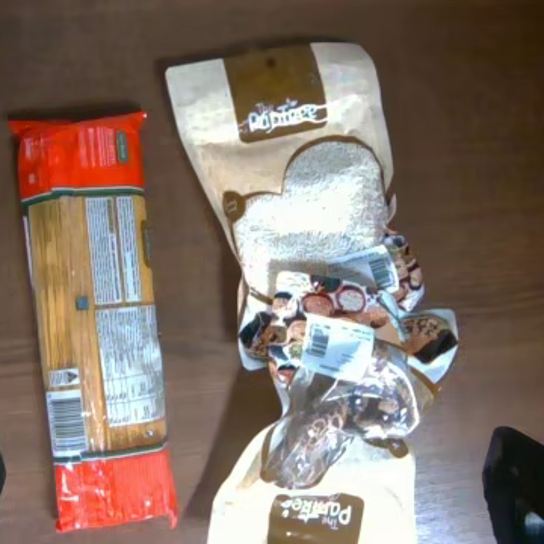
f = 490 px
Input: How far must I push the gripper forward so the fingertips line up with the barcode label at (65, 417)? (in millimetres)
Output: 186 millimetres
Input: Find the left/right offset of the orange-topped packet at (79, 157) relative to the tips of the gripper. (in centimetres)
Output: 11.7 centimetres to the left
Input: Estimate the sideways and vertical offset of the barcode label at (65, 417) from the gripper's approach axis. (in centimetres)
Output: 12.2 centimetres to the left and 15.6 centimetres down
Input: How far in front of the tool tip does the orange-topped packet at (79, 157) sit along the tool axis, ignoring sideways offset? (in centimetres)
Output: 26.9 centimetres
